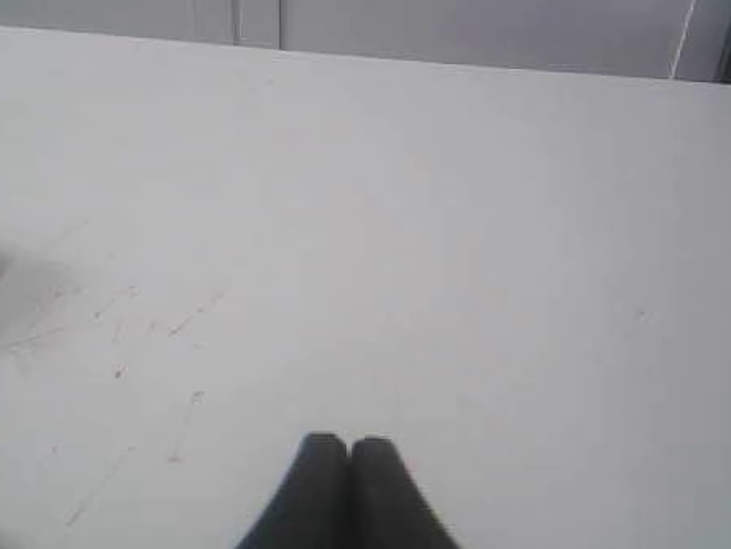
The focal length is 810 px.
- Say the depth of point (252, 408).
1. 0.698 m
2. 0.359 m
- 2. 0.359 m
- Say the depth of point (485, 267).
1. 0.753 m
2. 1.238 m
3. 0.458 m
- 3. 0.458 m
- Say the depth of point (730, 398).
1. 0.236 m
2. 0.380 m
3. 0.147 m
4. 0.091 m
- 2. 0.380 m
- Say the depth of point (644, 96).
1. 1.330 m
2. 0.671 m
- 2. 0.671 m
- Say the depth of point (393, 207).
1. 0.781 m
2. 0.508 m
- 2. 0.508 m
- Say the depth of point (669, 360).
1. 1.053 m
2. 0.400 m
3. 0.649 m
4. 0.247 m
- 2. 0.400 m
